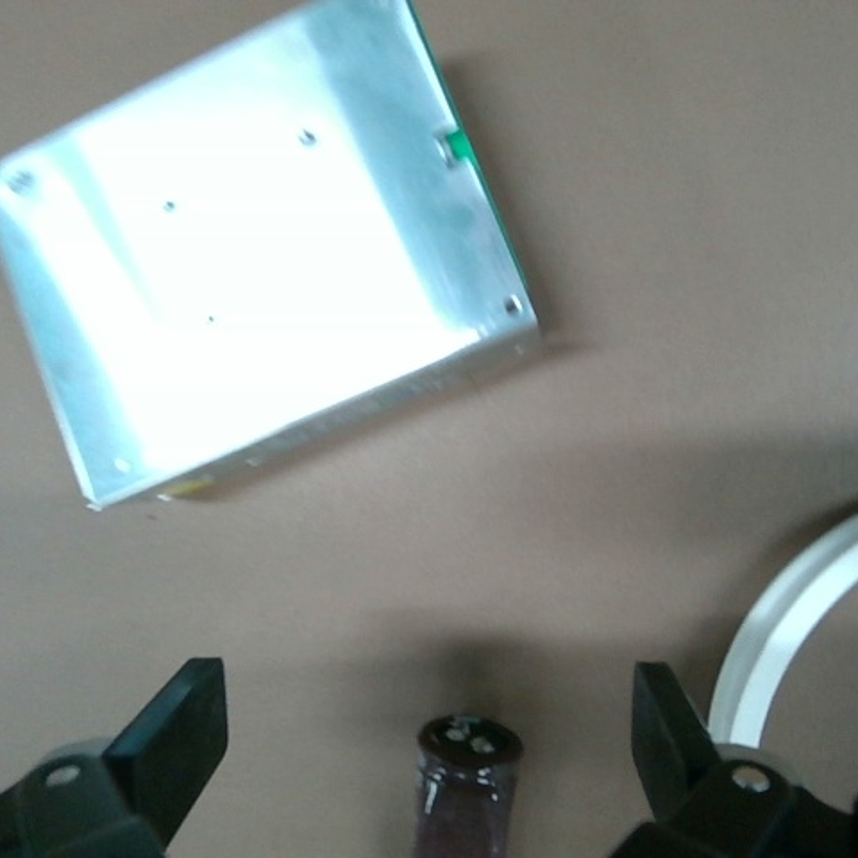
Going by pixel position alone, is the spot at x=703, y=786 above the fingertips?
Nope.
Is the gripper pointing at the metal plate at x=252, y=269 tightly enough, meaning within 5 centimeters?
nope
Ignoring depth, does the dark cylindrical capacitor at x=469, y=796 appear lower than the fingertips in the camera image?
Yep.
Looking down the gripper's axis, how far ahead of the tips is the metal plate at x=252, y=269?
2.5 centimeters.
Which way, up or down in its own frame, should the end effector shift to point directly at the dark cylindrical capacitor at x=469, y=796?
Move down.
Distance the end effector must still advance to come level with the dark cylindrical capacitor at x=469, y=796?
About 1.6 centimeters along the axis.
